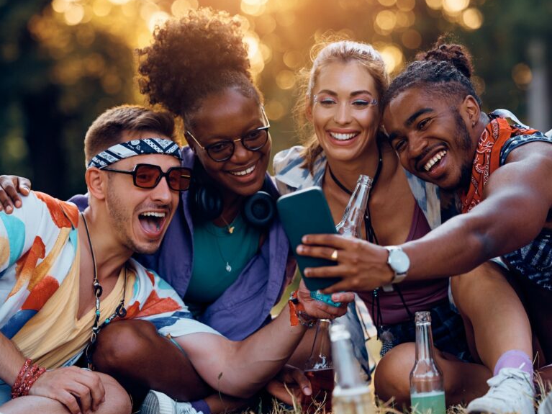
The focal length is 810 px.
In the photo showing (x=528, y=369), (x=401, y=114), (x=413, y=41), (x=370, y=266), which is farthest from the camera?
(x=413, y=41)

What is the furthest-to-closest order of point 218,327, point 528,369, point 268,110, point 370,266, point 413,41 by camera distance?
1. point 268,110
2. point 413,41
3. point 218,327
4. point 528,369
5. point 370,266

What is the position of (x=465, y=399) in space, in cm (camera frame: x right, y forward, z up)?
(92, 390, -94)

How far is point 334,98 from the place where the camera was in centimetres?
456

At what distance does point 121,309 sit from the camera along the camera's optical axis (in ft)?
14.2

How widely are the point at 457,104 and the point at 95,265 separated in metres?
2.05

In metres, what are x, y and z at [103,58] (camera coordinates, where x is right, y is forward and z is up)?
(-4.14, 19.57, 3.56)

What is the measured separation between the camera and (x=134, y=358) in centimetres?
409

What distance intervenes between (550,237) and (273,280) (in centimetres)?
179

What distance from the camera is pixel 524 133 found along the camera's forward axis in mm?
3838

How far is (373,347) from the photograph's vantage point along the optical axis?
7766mm

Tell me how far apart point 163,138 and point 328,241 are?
1.96 metres

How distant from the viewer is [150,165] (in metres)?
4.28

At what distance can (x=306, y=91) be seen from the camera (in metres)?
5.00

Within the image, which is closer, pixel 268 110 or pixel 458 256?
pixel 458 256

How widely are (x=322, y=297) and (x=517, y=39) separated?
15.2 m

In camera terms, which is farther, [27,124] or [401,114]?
[27,124]

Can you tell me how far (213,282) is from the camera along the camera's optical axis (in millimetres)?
4884

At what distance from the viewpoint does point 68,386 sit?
12.1ft

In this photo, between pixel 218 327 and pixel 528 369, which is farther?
pixel 218 327

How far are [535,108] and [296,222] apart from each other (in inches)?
729

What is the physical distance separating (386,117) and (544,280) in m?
1.13

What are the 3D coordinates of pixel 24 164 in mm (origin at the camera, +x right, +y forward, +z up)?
(-6557, 21377, 1109)
